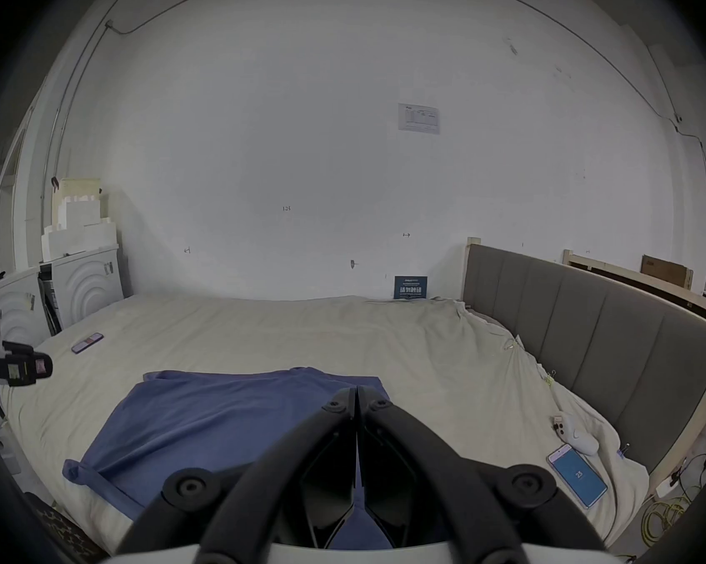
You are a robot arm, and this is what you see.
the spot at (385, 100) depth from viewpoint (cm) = 99.5
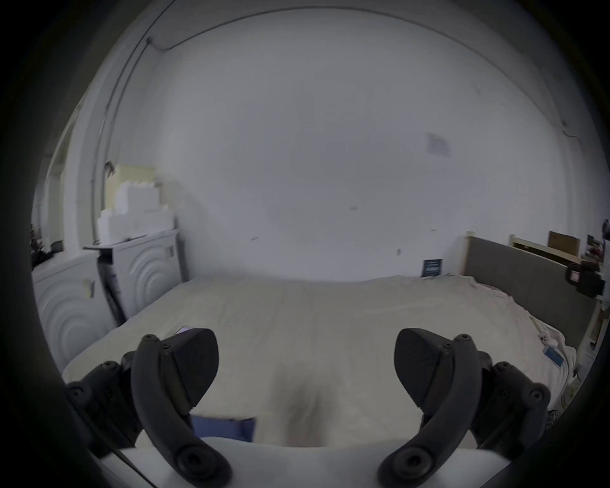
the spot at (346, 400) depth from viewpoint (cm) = 33.3
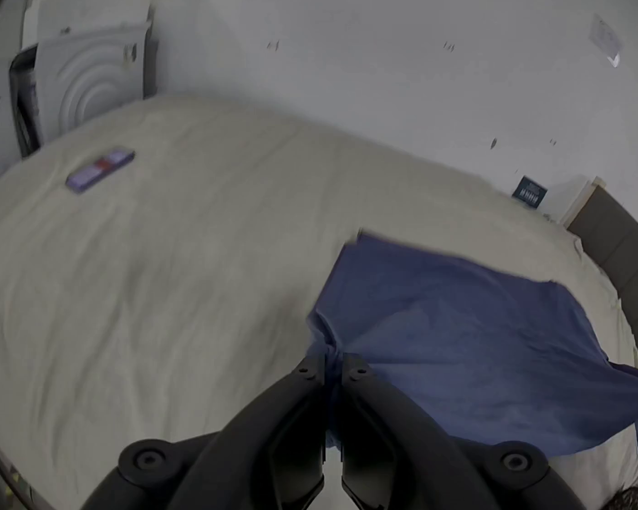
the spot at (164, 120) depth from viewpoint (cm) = 63.2
